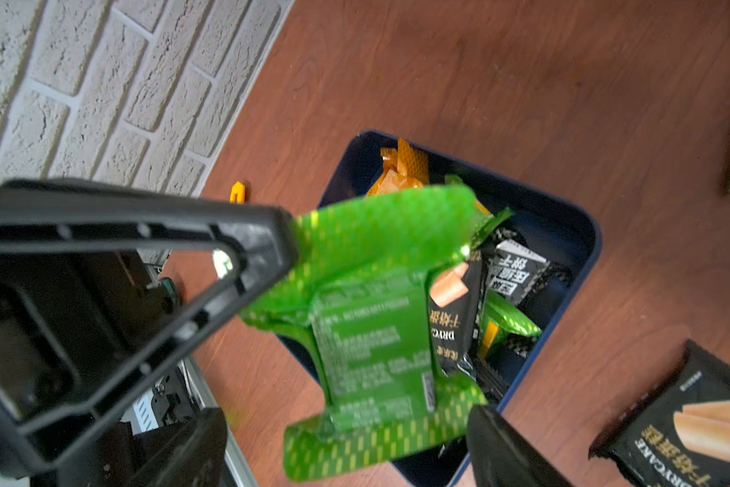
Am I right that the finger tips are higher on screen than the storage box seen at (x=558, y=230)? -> no
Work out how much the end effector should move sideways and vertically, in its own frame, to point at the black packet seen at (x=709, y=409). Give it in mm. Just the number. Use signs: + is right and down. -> [188, 51]
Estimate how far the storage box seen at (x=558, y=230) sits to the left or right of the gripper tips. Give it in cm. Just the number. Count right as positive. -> 14.6
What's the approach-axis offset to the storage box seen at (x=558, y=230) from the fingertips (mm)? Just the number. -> 139
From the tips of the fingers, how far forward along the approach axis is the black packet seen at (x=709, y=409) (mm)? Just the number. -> 48
